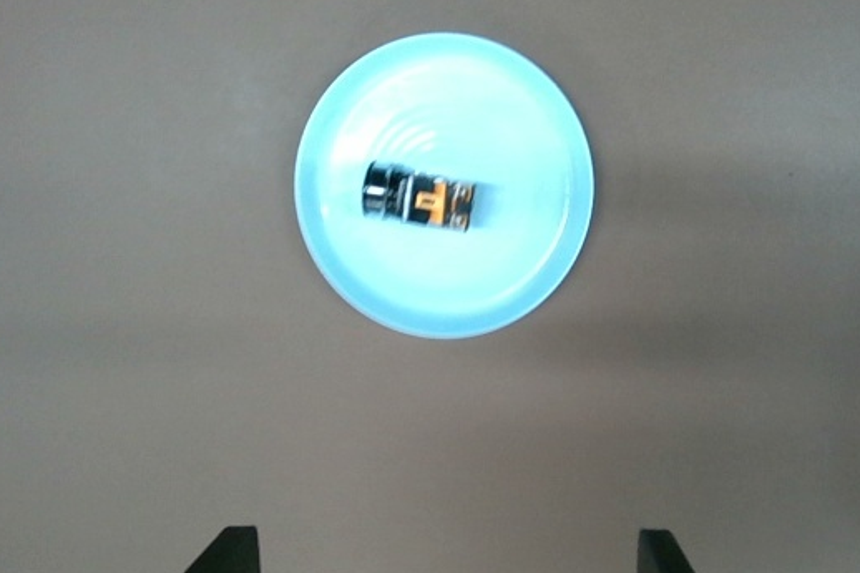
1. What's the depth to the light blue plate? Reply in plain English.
Maybe 399 millimeters.
